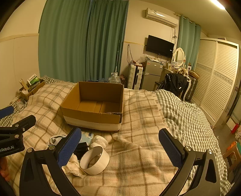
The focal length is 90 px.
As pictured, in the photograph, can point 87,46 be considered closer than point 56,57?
No

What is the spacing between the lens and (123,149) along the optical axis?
0.242 m

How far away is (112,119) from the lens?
0.289 m

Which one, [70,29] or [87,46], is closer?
[70,29]

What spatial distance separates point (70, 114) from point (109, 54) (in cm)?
221.2

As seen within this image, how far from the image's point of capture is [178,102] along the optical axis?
1.469 ft

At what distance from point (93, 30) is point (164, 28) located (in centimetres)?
184.1

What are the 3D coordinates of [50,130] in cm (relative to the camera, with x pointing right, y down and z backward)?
(-24.8, 10.3, -25.0)

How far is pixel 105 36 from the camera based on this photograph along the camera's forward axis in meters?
1.912

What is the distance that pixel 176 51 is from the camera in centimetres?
188.7

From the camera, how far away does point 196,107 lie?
1.763 feet

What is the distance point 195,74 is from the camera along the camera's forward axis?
1.829 meters

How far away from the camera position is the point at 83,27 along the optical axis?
4.966ft

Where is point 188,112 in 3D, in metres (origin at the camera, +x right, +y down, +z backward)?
(0.382, 0.065, -0.418)

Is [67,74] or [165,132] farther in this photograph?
[67,74]

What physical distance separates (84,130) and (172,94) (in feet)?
1.651

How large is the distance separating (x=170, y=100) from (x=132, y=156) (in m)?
0.357
